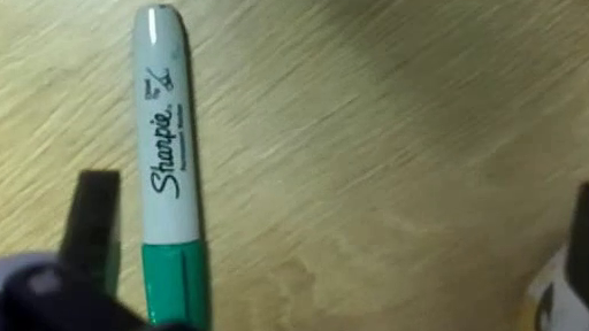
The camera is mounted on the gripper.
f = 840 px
Say the depth of pixel (392, 171). Give it in cm. Format: JSON
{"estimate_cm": 32.4}

Estimate, in the real 3D scene, the distance from pixel (24, 176) to the green-capped Sharpie marker at (165, 138). Give it in cm. Format: JSON
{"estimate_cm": 5.9}

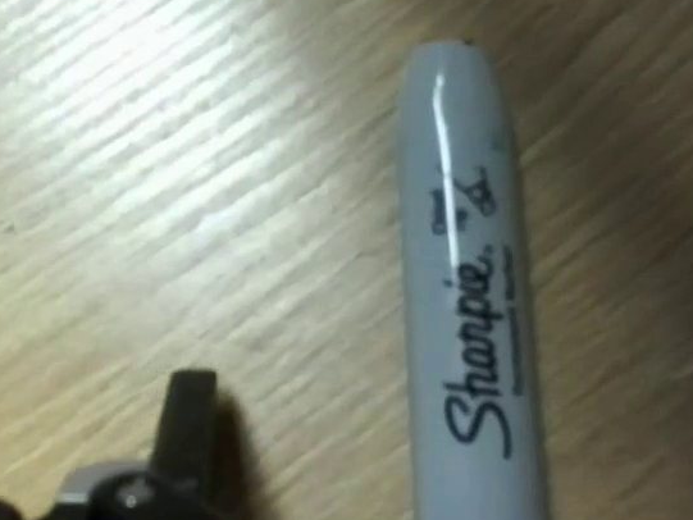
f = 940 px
Say the depth of pixel (573, 71). Give it in cm. Format: JSON
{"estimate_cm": 17.9}

Estimate, in the real 3D scene, the distance from the marker at (468, 347) to pixel (605, 246). Give it in cm. Format: JSON
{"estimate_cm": 3.3}

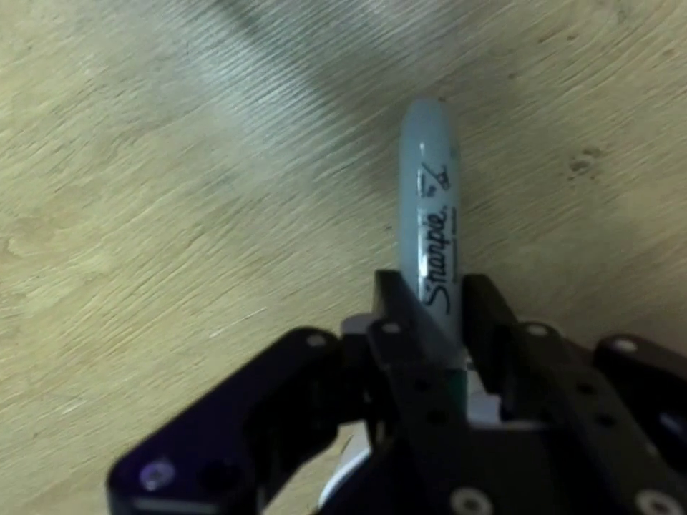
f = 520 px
Say the depth of the Sharpie marker at (430, 187). Give it in cm. Format: JSON
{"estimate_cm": 16.5}

Estimate, in the real 3D scene, the distance from pixel (20, 447) to the Sharpie marker at (430, 187). Give it in cm. Format: JSON
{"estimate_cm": 36.0}

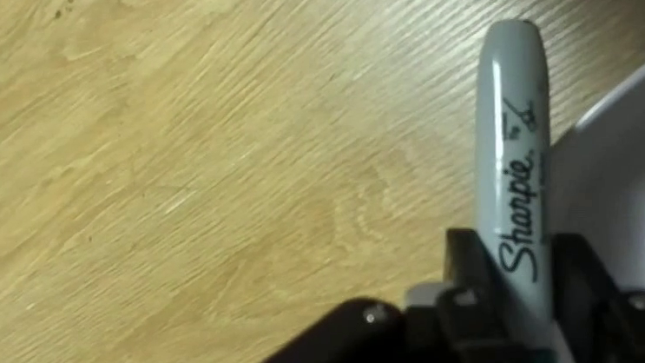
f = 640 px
Say the depth of the Sharpie marker at (512, 135). Give it in cm. Format: JSON
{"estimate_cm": 15.6}

Estimate, in the real 3D scene, the distance from pixel (606, 157) to the Sharpie marker at (512, 135). Give it in cm. Format: JSON
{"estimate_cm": 8.7}

